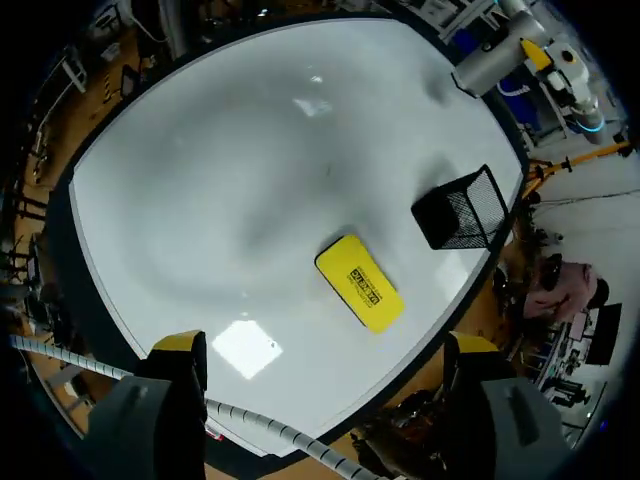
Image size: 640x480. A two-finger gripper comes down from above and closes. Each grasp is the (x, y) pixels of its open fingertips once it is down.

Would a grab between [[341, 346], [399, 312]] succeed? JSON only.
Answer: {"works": false, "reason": "off_balance"}

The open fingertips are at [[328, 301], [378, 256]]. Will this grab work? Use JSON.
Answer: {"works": true}

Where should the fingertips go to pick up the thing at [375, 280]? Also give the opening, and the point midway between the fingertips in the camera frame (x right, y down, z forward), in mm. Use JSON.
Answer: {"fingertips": [[334, 305], [381, 265]], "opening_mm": 72, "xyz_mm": [38, 45, 232]}

